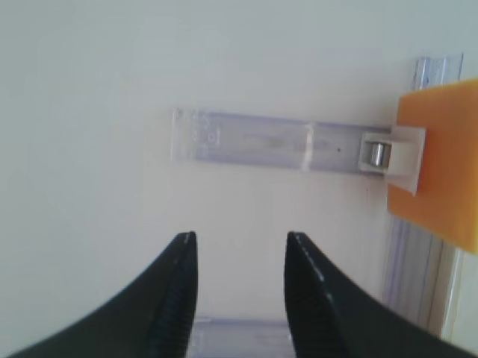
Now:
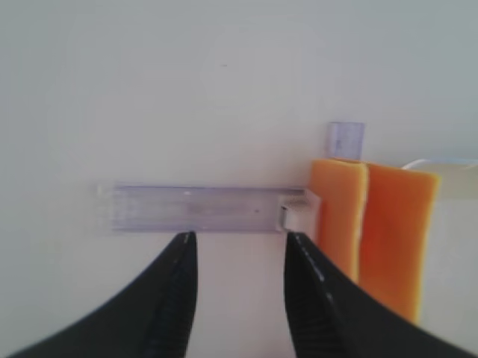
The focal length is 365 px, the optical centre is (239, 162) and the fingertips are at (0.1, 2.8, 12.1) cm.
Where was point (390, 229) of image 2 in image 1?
out of view
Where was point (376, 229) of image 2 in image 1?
out of view
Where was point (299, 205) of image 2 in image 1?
[392, 140]
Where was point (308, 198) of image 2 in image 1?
[399, 134]
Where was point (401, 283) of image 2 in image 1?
out of view
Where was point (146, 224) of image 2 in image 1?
[227, 155]
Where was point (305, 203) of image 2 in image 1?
[397, 140]
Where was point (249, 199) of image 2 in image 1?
[331, 136]
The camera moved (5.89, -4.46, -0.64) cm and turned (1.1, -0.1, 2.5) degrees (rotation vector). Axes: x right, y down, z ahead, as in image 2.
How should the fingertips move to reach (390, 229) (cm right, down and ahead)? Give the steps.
Same point in image 1: out of view, so can't triangulate
Depth by eye ≈ 19.9 cm
Right of the camera = (x − centre x) × depth / focal length = (390 − 239) × 19.9 / 365 = 8.2 cm
Down from the camera = (y − centre y) × depth / focal length = (229 − 162) × 19.9 / 365 = 3.7 cm
Offset = (right, down, depth) − fingertips = (8.2, 3.7, 19.9) − (0.1, 2.8, 12.1) = (8.1, 0.9, 7.8) cm
Is that point where the fingertips would close? no
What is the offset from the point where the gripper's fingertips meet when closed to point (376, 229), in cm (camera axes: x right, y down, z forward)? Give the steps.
Same point in image 1: out of view, so can't triangulate
Depth by eye ≈ 21.1 cm
Right of the camera = (x − centre x) × depth / focal length = (376 − 239) × 21.1 / 365 = 7.9 cm
Down from the camera = (y − centre y) × depth / focal length = (229 − 162) × 21.1 / 365 = 3.9 cm
Offset = (right, down, depth) − fingertips = (7.9, 3.9, 21.1) − (0.1, 2.8, 12.1) = (7.8, 1.1, 9.0) cm
Is that point where the fingertips would close? no
